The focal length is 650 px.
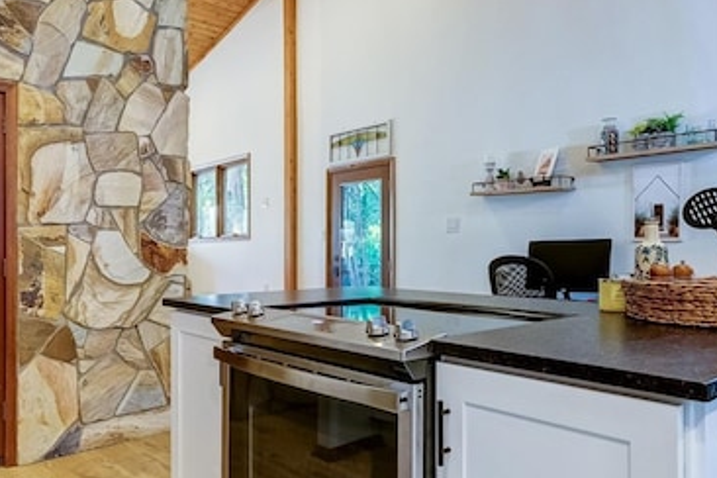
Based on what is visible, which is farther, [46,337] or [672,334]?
[46,337]

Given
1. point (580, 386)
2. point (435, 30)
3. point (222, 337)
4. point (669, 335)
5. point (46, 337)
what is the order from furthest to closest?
1. point (435, 30)
2. point (46, 337)
3. point (222, 337)
4. point (669, 335)
5. point (580, 386)

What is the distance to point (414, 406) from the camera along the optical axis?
1312 mm

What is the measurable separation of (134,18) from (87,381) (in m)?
2.12

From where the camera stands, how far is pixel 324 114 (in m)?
6.45

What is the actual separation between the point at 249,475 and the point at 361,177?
441 cm

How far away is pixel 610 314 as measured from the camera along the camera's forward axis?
1740 mm

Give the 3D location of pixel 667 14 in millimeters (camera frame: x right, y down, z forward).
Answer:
(1932, -1407, 4115)

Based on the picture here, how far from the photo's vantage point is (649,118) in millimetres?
4193

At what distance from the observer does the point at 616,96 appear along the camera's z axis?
14.3 ft

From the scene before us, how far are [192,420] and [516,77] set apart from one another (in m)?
3.70

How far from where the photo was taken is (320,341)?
1.49m

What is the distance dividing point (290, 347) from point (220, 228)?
662cm

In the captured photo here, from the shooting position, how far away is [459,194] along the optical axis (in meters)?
5.23

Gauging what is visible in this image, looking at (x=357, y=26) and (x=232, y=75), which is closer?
(x=357, y=26)

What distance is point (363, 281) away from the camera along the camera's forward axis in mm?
6116

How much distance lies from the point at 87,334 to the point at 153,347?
43cm

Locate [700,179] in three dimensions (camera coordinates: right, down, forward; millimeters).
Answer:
(2064, -361, 3978)

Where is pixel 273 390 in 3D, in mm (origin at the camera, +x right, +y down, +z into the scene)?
(-228, 404, 1712)

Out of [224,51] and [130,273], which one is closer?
[130,273]

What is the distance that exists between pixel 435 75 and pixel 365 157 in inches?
39.7

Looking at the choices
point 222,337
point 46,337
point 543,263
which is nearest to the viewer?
point 222,337

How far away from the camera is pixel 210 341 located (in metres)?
2.08
